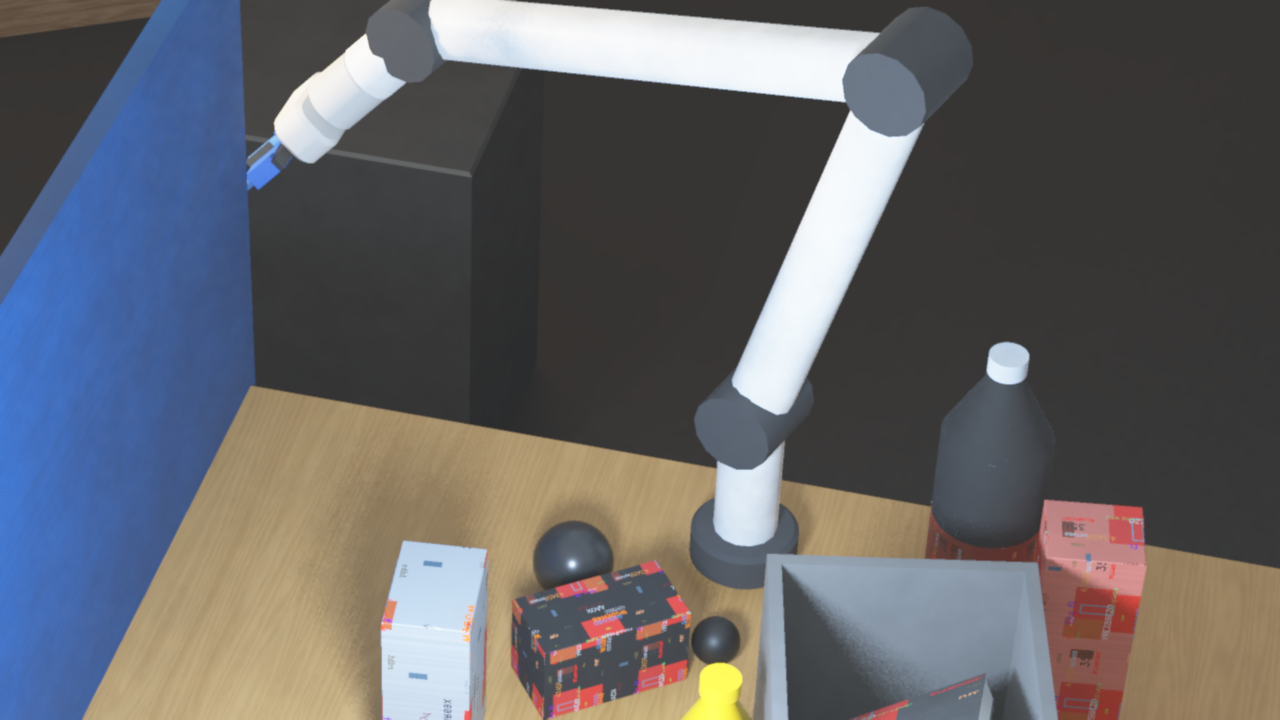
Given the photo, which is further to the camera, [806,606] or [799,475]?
[799,475]

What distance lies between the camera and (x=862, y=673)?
100.47 inches

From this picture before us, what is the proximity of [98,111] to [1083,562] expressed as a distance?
31.43 inches

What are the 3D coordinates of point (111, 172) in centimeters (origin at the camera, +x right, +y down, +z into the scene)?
(-38.7, -13.7, 247.5)

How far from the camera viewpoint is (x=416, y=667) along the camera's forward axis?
251.1cm

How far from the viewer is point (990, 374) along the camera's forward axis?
2.541 m

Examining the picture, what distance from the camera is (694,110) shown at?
4.851 m

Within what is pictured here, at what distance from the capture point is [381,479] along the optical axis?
287.2 centimetres

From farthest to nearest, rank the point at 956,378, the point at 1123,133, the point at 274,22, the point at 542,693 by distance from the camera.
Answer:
1. the point at 1123,133
2. the point at 956,378
3. the point at 274,22
4. the point at 542,693

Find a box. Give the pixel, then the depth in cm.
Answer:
(436, 634), 248.8 cm

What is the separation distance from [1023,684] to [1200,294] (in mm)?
2166

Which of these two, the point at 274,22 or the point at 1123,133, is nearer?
the point at 274,22

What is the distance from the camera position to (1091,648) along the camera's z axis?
256.2 cm

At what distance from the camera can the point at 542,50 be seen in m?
2.667

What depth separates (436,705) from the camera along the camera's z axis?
8.312ft

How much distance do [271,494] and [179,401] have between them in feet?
0.469

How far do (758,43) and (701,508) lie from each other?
0.466 m

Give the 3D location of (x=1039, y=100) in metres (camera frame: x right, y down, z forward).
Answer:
(0.580, -0.377, 4.905)
